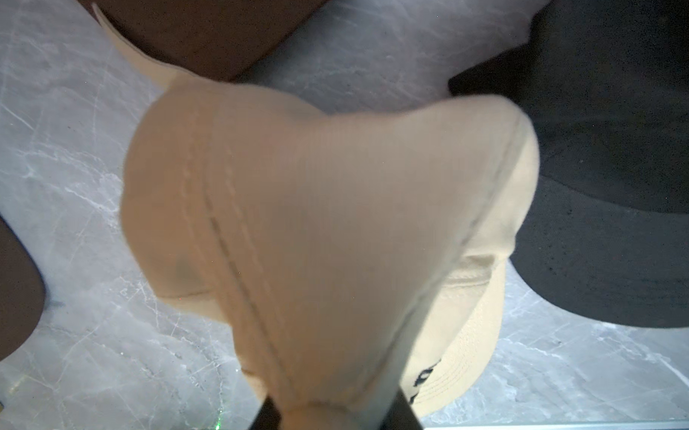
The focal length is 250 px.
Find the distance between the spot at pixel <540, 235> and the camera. 153 mm
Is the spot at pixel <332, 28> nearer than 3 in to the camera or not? No
